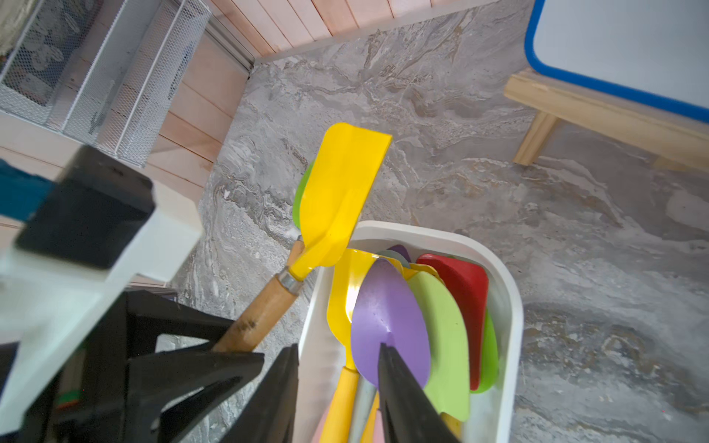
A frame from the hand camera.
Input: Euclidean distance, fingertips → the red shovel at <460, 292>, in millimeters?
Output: Around 149mm, I'd say.
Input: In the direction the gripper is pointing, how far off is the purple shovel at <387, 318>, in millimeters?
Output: That'd be 71mm.
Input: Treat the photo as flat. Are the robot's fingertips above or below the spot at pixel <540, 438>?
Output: In the photo, the robot's fingertips are above the spot at pixel <540, 438>.
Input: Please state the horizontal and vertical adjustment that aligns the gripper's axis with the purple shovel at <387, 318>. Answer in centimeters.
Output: Shift 3.4cm right and 5.6cm down.
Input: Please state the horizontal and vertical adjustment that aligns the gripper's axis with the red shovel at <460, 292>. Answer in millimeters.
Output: Go 98mm right and 55mm down.
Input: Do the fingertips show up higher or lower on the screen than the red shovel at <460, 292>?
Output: In the picture, the fingertips appear lower than the red shovel at <460, 292>.
